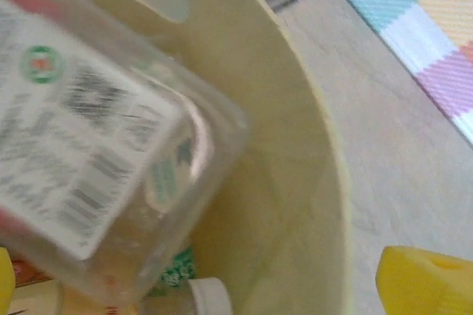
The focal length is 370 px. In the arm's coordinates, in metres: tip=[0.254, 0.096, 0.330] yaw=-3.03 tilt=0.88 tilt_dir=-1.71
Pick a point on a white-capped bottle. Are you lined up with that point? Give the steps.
White-capped bottle: at (214, 313)
Where the gripper would land if lowered straight down: (106, 274)
Offset right in the image: about 0.029 m
Offset up in the image: about -0.017 m
Image right, in the arm's axes = (cos(yaw), sin(yaw)) = (cos(-3.03), sin(-3.03)) = (-0.994, -0.111)
Image up, in the arm's axes = (-sin(yaw), cos(yaw)) = (0.111, -0.994)
Move = offset right * image right + offset up * image up = 0.029 * (-0.994, -0.111) + (-0.017) * (0.111, -0.994) = (-0.031, 0.014) m
Target = tip + move = (0.254, 0.096) + (-0.031, 0.014) = (0.223, 0.110) m
Length of the move = sqrt((-0.031)^2 + 0.014^2) = 0.034 m
Lined up (within 0.02 m)? 0.034 >= 0.02, so no
